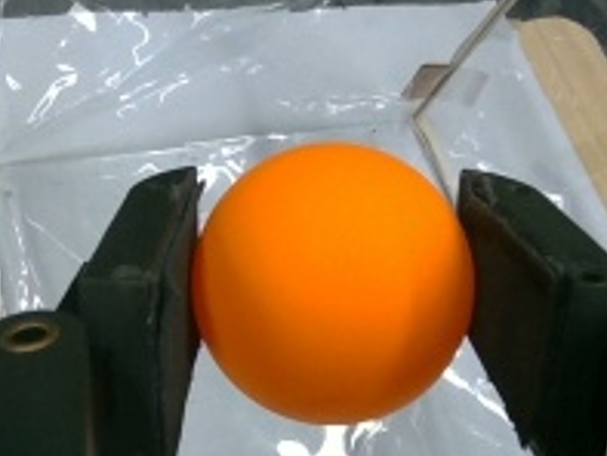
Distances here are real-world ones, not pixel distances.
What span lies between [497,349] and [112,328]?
4.9 centimetres

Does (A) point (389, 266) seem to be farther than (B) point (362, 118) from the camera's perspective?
No

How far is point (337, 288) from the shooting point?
84 mm

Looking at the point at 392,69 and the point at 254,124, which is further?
the point at 392,69

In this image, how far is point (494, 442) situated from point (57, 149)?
0.806 ft

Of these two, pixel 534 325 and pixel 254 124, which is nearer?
pixel 534 325

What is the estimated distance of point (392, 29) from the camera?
16.11 inches

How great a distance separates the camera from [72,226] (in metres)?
0.301

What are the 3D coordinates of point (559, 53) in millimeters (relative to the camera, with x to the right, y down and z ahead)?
(168, -115, 442)

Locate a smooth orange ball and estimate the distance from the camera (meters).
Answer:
(331, 278), 0.084 meters

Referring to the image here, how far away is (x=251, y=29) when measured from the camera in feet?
1.216

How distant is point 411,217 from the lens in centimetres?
9.0

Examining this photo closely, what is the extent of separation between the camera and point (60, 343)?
66 mm

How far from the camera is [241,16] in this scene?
1.217 ft

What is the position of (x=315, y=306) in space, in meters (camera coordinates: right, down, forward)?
(0.001, 0.010, 0.084)

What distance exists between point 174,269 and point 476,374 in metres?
0.278

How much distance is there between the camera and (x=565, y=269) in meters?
0.074

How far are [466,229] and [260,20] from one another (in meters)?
0.306
